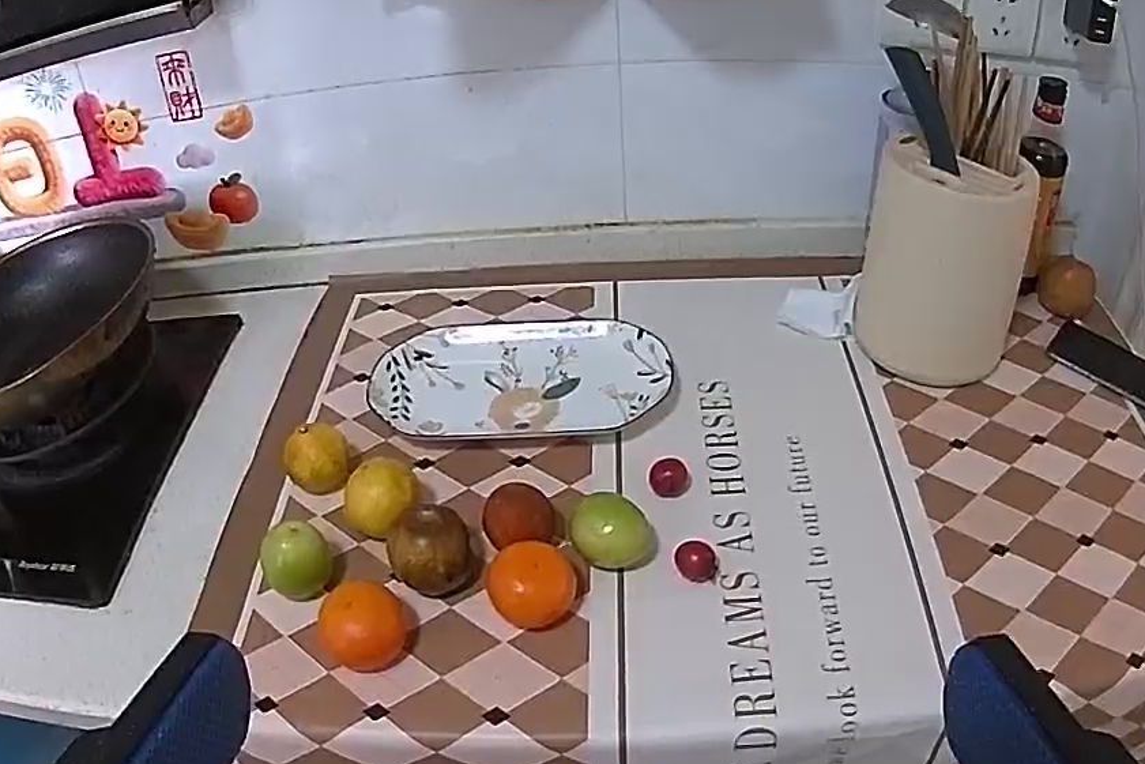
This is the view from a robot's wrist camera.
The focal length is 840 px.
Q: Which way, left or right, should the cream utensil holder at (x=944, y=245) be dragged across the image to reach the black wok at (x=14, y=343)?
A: Left
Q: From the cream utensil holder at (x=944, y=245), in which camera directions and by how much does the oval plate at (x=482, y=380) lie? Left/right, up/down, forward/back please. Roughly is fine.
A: Left 40 centimetres, down 11 centimetres, forward 12 centimetres
